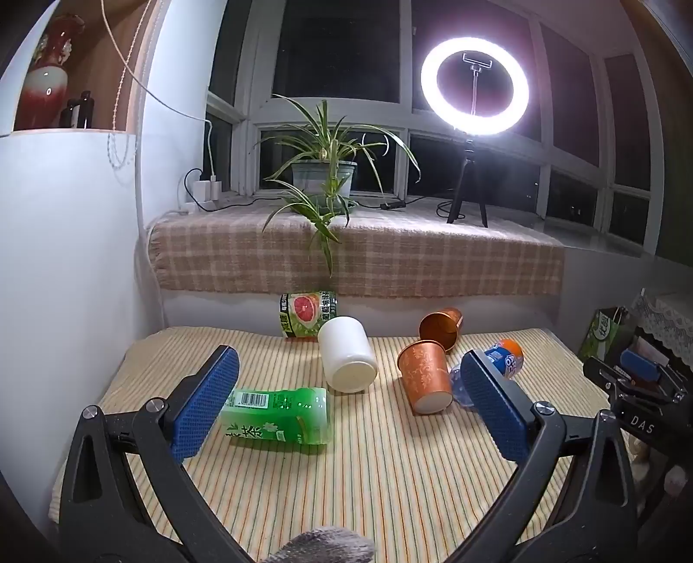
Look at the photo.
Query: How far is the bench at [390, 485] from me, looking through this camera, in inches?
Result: 8.1 inches
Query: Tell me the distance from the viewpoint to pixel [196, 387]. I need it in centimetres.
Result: 7.4 centimetres
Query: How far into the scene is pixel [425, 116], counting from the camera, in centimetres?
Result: 103.3 centimetres
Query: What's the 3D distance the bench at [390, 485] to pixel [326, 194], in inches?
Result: 15.8 inches
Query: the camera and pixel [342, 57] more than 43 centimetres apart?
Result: yep
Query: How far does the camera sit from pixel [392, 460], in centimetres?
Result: 23.7 centimetres
